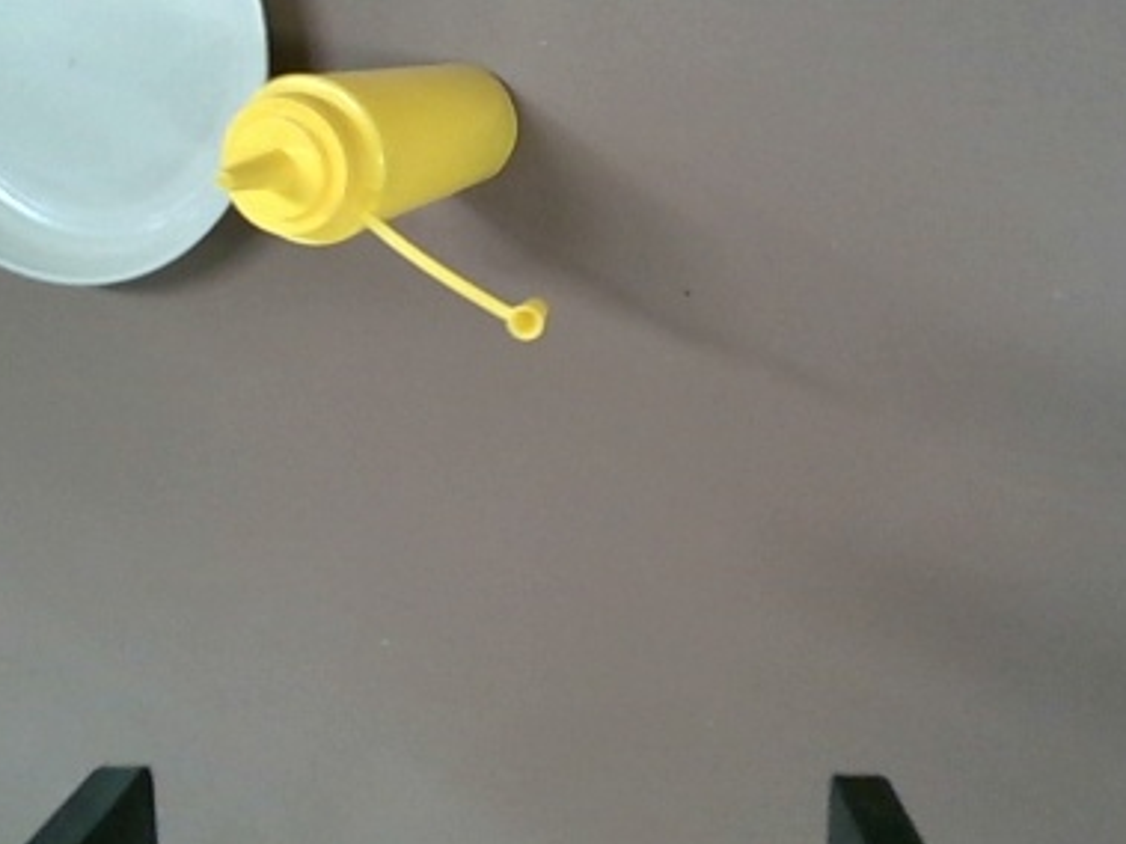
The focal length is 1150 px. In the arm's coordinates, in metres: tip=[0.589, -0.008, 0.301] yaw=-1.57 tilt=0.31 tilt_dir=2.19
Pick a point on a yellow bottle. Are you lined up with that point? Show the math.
Yellow bottle: pixel (328, 156)
Going straight down, the gripper lands at: (737, 315)
Error right in the picture ≈ -0.097 m
Error up in the picture ≈ 0.074 m
Picture right, in the arm's axes = (cos(yaw), sin(yaw)) = (cos(-1.57), sin(-1.57)) = (0.001, -1.000)
Picture up, in the arm's axes = (-sin(yaw), cos(yaw)) = (1.000, 0.001)
Move = error right × picture right + error up × picture up = -0.097 × (0.001, -1.000) + 0.074 × (1.000, 0.001) = (0.074, 0.097) m
New position = tip + move = (0.589, -0.008) + (0.074, 0.097) = (0.663, 0.089) m
Distance to move = √(0.074² + 0.097²) = 0.122 m
Lined up (within 0.02 m)? 0.122 ≥ 0.02, so no
